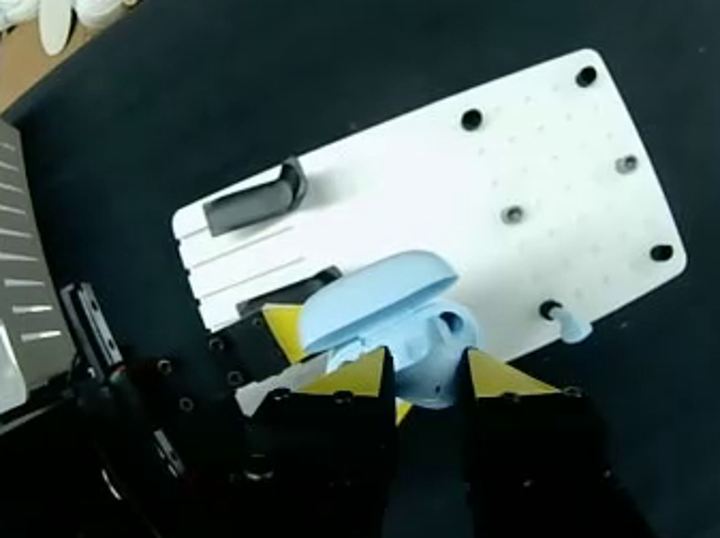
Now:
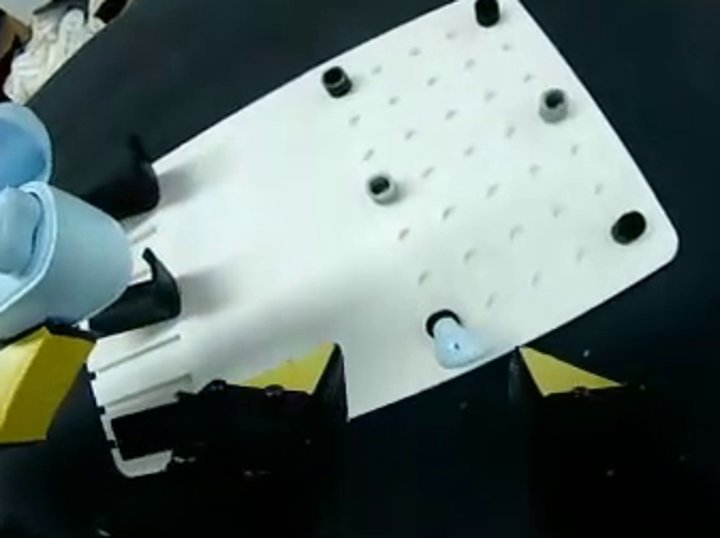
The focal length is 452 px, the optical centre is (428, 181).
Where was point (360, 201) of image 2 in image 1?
[492, 221]
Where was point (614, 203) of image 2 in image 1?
[654, 234]
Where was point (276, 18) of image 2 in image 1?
[391, 31]
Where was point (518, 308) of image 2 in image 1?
[593, 298]
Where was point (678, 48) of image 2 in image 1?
[704, 118]
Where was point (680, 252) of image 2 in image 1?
[687, 269]
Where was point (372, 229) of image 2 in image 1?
[501, 242]
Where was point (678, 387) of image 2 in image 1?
[673, 350]
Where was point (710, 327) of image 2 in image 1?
[695, 314]
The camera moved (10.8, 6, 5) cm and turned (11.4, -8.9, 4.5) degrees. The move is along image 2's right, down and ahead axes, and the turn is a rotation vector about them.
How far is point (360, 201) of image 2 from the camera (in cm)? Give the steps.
Same point in image 1: (492, 221)
Lens distortion: small
Corrected for the turn = (492, 221) rotated by (-11.4, 8.9, -4.5) degrees = (577, 309)
Disparity in x = 577 - 360 = 217 px
Pixels from centre = 577 - 428 = 149 px
Depth = (focal length × move right - pixels from centre × move ahead) / disparity = (452 × 10.8 - 149 × 5) / 217 = (4881.6 - 745) / 217 = 4136.6 / 217 = 19.1 cm
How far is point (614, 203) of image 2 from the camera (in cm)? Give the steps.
Same point in image 1: (654, 234)
Lens distortion: too large to triangulate
Depth by eye ≈ 17.3 cm
